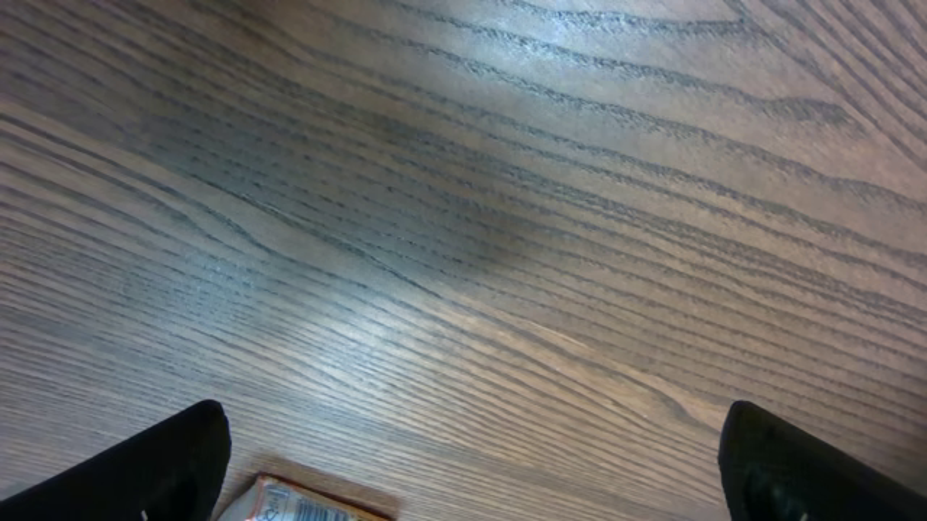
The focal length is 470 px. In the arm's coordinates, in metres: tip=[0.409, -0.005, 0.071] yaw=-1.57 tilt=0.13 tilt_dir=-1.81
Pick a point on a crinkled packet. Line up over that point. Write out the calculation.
Crinkled packet: pixel (265, 497)
Going straight down, the gripper lands at: (435, 254)
Gap right in the picture ≈ -0.077 m
Gap up in the picture ≈ -0.113 m
Picture right, in the arm's axes = (cos(yaw), sin(yaw)) = (cos(-1.57), sin(-1.57)) = (0.001, -1.000)
Picture up, in the arm's axes = (-sin(yaw), cos(yaw)) = (1.000, 0.001)
Move = gap right × picture right + gap up × picture up = -0.077 × (0.001, -1.000) + (-0.113) × (1.000, 0.001) = (-0.113, 0.077) m
Goal = tip + move = (0.409, -0.005) + (-0.113, 0.077) = (0.296, 0.072) m
Distance to move = √((-0.113)² + 0.077²) = 0.137 m
Lined up before the move (within 0.02 m)? 0.137 ≥ 0.02, so no
